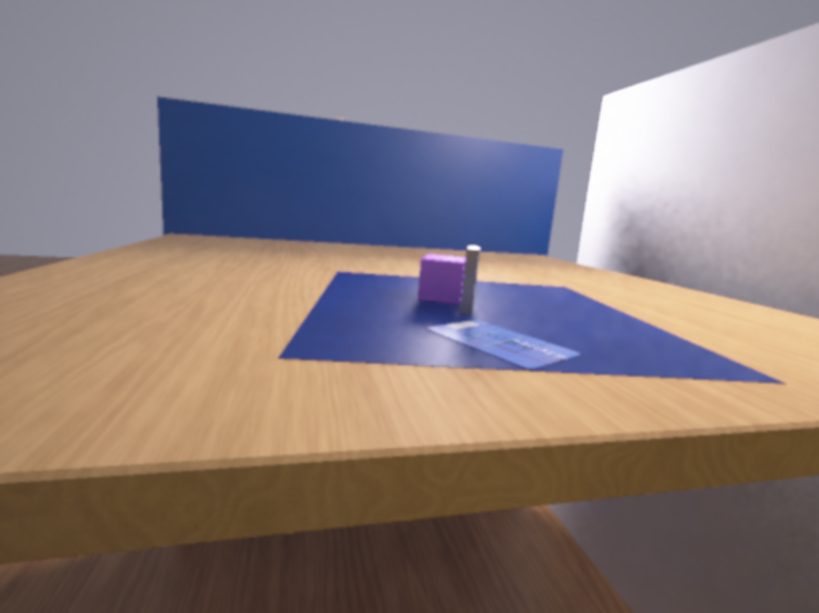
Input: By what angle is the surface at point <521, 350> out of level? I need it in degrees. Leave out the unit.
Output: 0
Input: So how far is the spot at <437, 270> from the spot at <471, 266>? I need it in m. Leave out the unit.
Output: 0.048
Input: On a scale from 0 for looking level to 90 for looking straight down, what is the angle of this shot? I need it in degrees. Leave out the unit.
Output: 13
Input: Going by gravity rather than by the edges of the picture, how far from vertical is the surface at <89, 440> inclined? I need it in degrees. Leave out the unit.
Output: 90
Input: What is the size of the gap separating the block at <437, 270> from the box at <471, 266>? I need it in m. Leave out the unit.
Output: 0.013
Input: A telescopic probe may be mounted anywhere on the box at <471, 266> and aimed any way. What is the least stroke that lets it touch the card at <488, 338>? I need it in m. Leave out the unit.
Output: 0.014
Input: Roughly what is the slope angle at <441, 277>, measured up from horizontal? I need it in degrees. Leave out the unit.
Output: 90
